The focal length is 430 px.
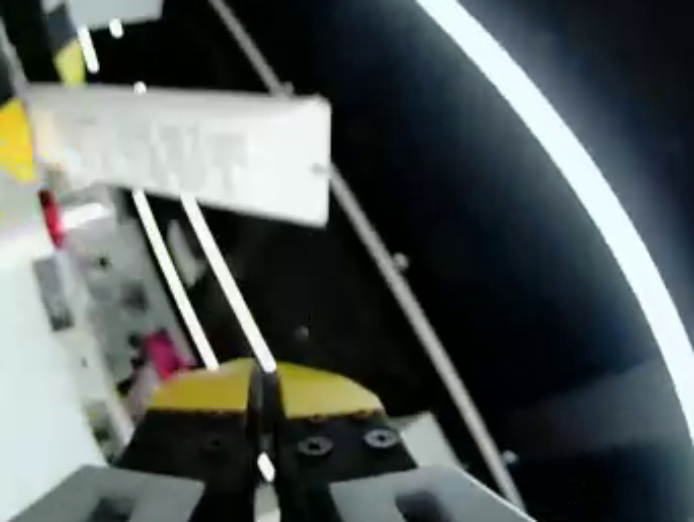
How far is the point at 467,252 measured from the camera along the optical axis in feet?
8.477

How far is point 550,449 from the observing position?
8.068 ft

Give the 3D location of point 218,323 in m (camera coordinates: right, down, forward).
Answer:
(-1.513, 0.790, 4.992)

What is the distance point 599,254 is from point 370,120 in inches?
66.26

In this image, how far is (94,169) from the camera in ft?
0.481

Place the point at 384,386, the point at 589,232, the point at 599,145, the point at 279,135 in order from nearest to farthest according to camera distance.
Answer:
the point at 279,135
the point at 599,145
the point at 589,232
the point at 384,386

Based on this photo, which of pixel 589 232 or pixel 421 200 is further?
pixel 421 200

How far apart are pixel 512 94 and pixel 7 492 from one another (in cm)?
183.4

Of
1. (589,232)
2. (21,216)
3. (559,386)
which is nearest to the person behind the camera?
(21,216)

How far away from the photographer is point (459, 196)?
2.482 meters

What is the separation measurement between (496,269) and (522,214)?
1.272 feet

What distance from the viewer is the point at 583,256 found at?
6.601 ft

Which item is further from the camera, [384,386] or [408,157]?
[384,386]

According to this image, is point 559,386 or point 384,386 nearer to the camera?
point 559,386

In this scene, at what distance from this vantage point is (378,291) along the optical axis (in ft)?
10.704

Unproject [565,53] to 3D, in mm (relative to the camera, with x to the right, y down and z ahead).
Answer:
(1062, -882, 1655)

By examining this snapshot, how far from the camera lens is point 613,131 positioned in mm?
1648

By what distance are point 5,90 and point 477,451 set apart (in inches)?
135.18

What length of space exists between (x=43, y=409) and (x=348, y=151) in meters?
2.749

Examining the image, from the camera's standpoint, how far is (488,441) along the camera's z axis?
2.739 meters

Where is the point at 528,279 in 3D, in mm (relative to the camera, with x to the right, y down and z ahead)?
(1038, 140, 2313)

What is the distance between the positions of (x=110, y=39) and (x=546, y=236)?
15.897 ft

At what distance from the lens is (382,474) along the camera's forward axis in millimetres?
74
